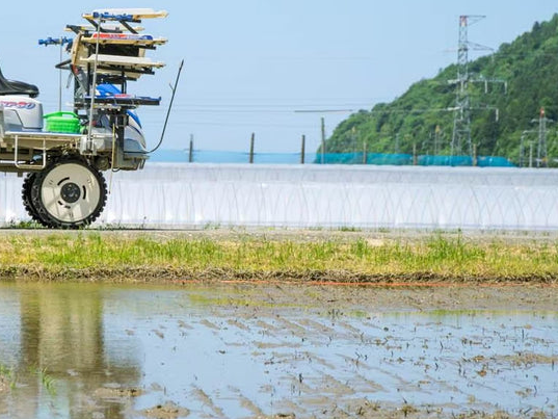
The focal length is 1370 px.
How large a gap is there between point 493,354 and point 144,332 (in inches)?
119

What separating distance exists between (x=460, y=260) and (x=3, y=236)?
6739mm

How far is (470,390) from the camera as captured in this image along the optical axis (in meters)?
9.76

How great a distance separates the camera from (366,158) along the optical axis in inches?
2305

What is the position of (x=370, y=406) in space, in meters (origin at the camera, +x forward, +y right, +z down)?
(8.89, 0.57, 1.24)

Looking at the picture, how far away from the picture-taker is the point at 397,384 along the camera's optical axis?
987 cm

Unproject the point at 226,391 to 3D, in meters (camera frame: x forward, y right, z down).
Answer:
(9.30, -0.36, 1.22)

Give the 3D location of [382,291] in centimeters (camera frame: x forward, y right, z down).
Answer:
(1725, 127, 101)

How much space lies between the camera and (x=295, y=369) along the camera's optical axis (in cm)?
1037

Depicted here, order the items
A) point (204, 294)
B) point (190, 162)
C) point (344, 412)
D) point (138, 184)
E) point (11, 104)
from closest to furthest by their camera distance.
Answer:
point (344, 412) < point (204, 294) < point (11, 104) < point (138, 184) < point (190, 162)

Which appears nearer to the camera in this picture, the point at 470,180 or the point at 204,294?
the point at 204,294

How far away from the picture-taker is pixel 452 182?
3474 cm

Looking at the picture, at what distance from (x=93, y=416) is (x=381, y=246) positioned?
1380cm

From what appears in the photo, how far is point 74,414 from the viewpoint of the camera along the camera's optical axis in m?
8.25

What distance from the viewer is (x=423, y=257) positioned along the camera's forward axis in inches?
794

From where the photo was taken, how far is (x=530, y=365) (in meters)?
11.1

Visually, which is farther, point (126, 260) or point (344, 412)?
point (126, 260)

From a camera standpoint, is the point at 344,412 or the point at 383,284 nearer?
the point at 344,412

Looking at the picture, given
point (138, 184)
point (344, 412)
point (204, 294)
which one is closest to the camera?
point (344, 412)

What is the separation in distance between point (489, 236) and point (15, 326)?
15.9 metres

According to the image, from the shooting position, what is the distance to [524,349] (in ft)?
39.7

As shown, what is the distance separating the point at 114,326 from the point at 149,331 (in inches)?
16.0

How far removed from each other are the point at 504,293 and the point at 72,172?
29.7ft
